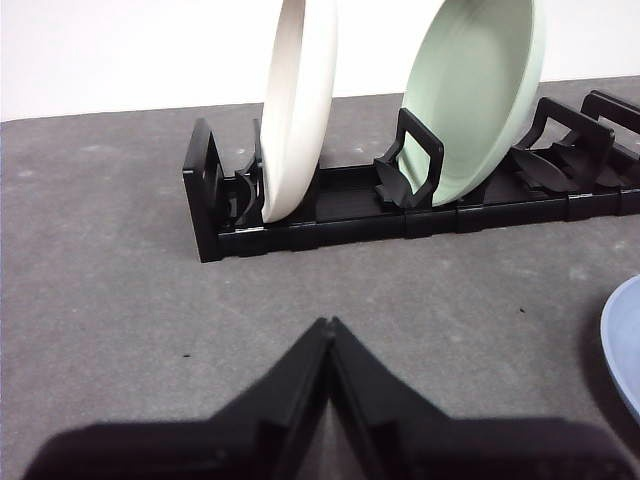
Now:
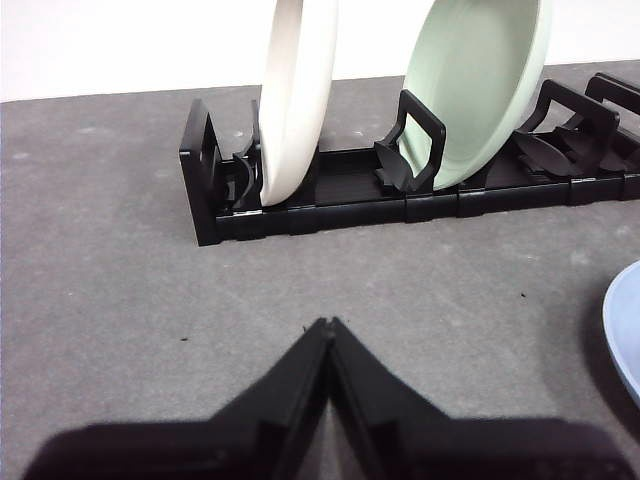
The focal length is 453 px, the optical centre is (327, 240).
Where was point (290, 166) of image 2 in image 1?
[291, 183]
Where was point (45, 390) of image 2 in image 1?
[49, 407]
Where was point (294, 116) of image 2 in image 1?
[295, 136]
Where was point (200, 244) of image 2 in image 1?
[202, 260]
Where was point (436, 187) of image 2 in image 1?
[435, 203]
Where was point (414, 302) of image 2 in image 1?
[414, 318]
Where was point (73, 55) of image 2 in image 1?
[78, 74]
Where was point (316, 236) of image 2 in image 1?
[317, 252]
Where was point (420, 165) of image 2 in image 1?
[419, 182]
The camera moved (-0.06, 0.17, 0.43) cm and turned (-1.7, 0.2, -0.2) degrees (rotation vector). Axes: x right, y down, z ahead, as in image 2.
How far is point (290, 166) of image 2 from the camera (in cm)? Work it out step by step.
In image 1: (291, 183)
Lens distortion: small
Without the rotation = (291, 183) rotated by (1.7, -0.2, 0.2) degrees = (289, 169)
Shift in y = 169 - 166 = 3 px, too small to triangulate
Estimated depth: about 30.0 cm
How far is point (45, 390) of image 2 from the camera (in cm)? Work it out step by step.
In image 1: (49, 407)
Lens distortion: small
Without the rotation = (49, 407) rotated by (1.7, -0.2, 0.2) degrees = (49, 391)
Shift in x = 49 - 45 = 4 px, too small to triangulate
Estimated depth: about 24.8 cm
